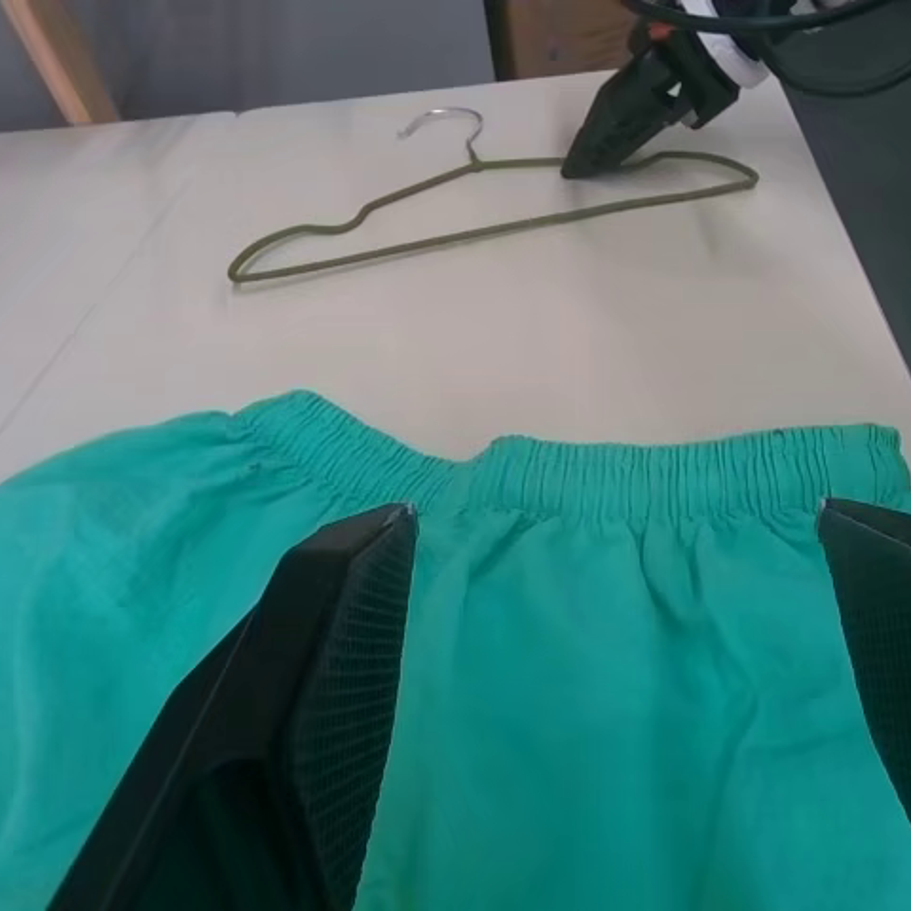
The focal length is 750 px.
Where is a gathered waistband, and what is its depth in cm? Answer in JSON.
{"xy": [763, 473], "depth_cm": 21.3}
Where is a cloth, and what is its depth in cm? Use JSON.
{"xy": [629, 722], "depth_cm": 18.1}
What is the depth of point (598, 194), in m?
0.395
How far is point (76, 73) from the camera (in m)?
0.550
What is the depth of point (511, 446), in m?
0.232
